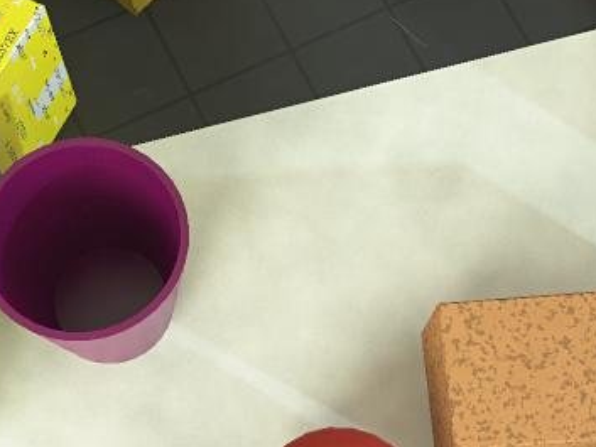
- 3D distance between the cup at x=85, y=247 and the box at x=595, y=373: 21.1 centimeters
- depth of the point at x=325, y=253: 54.2 centimeters
- range to the point at x=31, y=117: 51.5 centimeters
- sensor-to-cup at x=85, y=247 distance: 52.9 centimeters
- measured depth of the box at x=595, y=373: 47.6 centimeters
- nearer the camera, the point at x=58, y=215 or the point at x=515, y=34: The point at x=58, y=215
- the point at x=335, y=338 depth: 53.2 centimeters
- real distance the point at x=515, y=34 to the point at x=58, y=215: 22.5 centimeters
